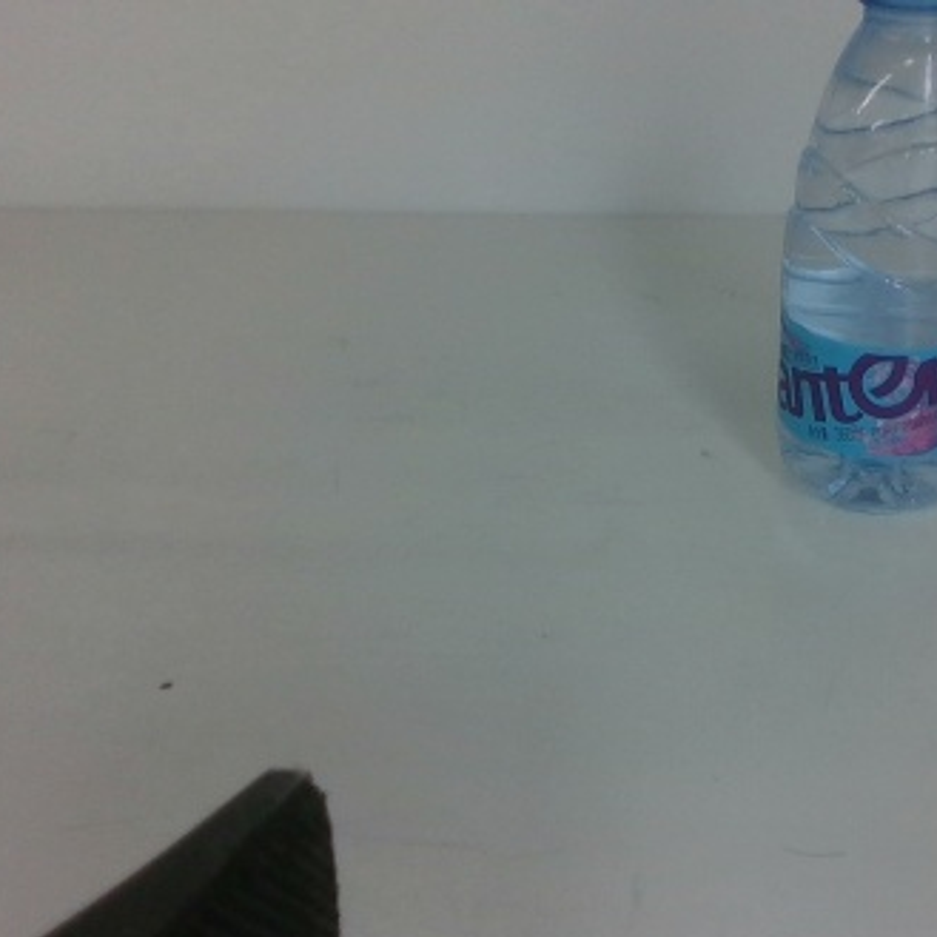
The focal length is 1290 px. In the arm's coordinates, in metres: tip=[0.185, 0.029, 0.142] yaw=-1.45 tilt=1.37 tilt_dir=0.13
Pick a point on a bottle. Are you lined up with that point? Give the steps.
Bottle: pixel (895, 223)
Spot straight below the gripper: below the image
Error right in the image ≈ 0.061 m
Error up in the image ≈ 0.259 m
Image right, in the arm's axes = (cos(yaw), sin(yaw)) = (cos(-1.45), sin(-1.45)) = (0.121, -0.993)
Image up, in the arm's axes = (-sin(yaw), cos(yaw)) = (0.993, 0.121)
Move = error right × image right + error up × image up = 0.061 × (0.121, -0.993) + 0.259 × (0.993, 0.121) = (0.265, -0.029) m
New position = tip + move = (0.185, 0.029) + (0.265, -0.029) = (0.450, 0.000) m
Distance to move = √(0.265² + (-0.029)²) = 0.267 m
Lined up (within 0.02 m)? 0.267 ≥ 0.02, so no
